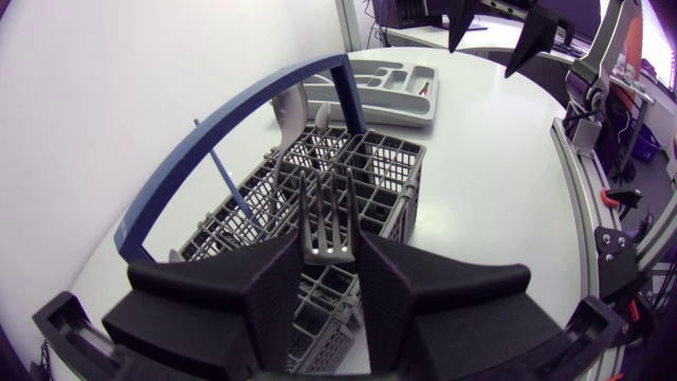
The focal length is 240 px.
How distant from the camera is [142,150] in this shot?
491 mm

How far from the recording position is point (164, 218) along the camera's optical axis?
0.395m

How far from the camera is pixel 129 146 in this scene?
45.5 cm

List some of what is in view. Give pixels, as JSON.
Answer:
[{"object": "fork", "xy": [329, 255]}]

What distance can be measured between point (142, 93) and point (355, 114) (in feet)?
1.898

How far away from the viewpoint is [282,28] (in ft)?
2.811

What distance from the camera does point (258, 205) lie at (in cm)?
20.0

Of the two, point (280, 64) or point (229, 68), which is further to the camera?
point (280, 64)

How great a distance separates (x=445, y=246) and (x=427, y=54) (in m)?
0.759

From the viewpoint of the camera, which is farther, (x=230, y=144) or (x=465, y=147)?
(x=230, y=144)

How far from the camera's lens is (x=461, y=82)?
1.798 feet

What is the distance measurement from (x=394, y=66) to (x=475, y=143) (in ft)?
1.148

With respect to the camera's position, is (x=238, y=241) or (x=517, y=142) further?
(x=517, y=142)

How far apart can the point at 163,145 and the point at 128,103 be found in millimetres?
163

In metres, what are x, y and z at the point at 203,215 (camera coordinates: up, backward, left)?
(-0.075, -0.379, 0.221)

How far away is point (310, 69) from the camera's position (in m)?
0.152

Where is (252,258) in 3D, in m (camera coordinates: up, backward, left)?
(-0.024, -0.061, 0.021)

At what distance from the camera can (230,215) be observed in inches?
7.70
